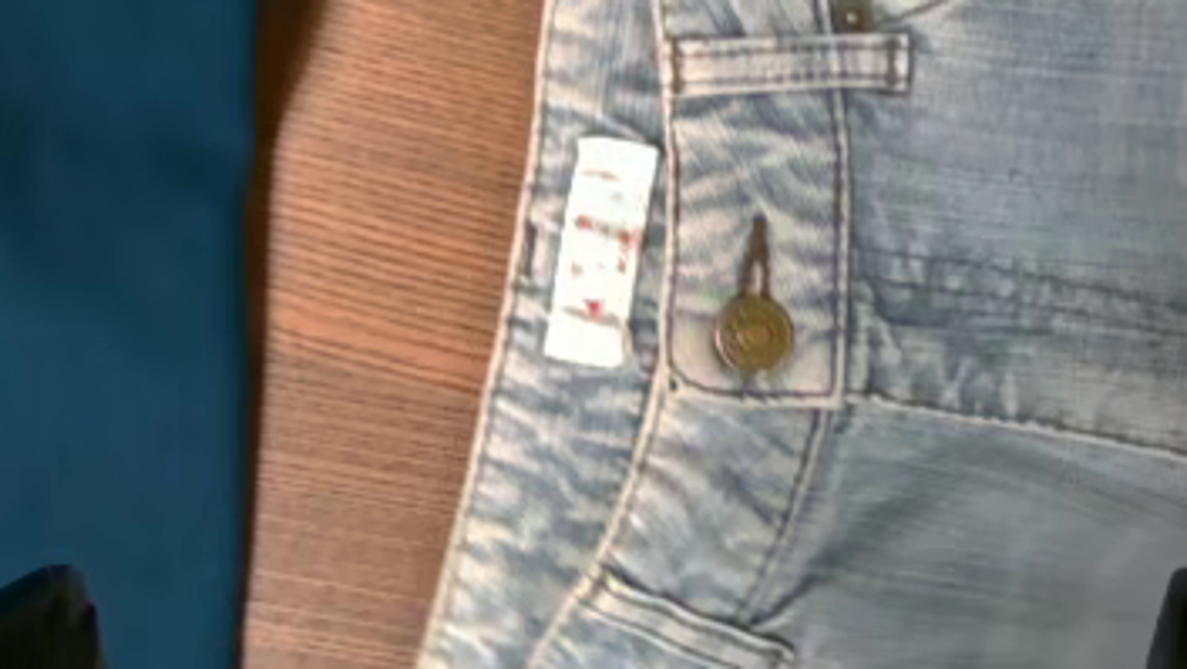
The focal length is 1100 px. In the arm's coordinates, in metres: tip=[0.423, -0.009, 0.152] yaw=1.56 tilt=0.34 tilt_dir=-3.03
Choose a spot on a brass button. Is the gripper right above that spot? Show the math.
Brass button: pixel (754, 334)
Going straight down, the gripper lands at: (660, 309)
Offset right in the image ≈ 0.021 m
Offset up in the image ≈ -0.005 m
Image right, in the arm's axes = (cos(yaw), sin(yaw)) = (cos(1.56), sin(1.56)) = (0.011, 1.000)
Image up, in the arm's axes = (-sin(yaw), cos(yaw)) = (-1.000, 0.011)
Move = offset right × image right + offset up × image up = 0.021 × (0.011, 1.000) + (-0.005) × (-1.000, 0.011) = (0.005, 0.021) m
New position = tip + move = (0.423, -0.009) + (0.005, 0.021) = (0.428, 0.012) m
Distance to move = √(0.005² + 0.021²) = 0.022 m
Lined up (within 0.02 m)? 0.022 ≥ 0.02, so no
